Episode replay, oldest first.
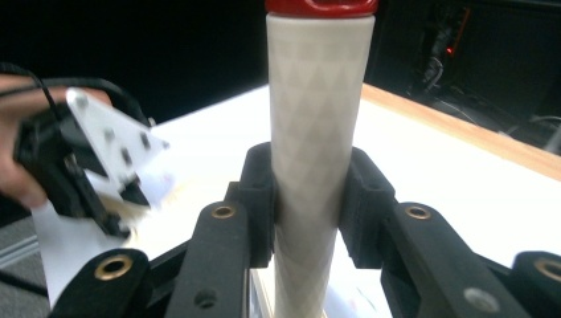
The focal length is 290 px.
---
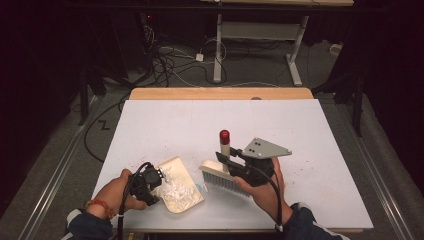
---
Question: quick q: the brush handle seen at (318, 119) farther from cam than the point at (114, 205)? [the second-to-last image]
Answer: no

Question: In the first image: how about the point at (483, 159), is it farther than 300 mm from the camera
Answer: yes

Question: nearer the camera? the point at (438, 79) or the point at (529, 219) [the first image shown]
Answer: point at (529, 219)

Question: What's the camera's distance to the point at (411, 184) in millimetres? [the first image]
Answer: 344

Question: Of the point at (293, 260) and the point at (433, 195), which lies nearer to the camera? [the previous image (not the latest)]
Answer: point at (293, 260)

